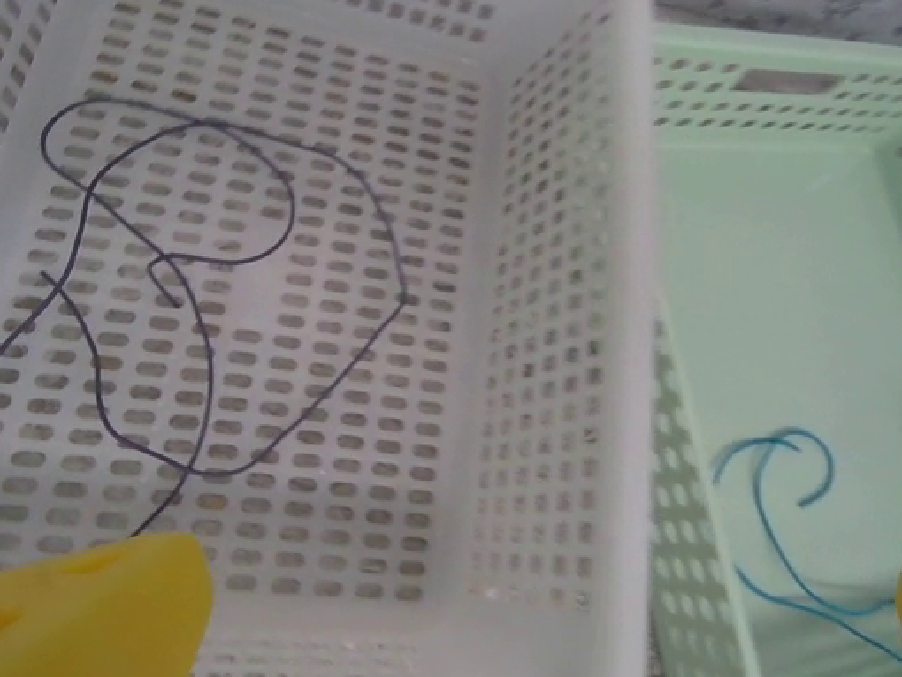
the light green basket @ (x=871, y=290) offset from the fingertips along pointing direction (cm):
32.0
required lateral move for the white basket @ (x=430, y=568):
left
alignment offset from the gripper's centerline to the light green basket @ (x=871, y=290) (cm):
right 19.5 / down 9.7
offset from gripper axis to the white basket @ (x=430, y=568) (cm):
left 4.9 / down 14.4
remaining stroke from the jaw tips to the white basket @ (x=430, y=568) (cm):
14.1
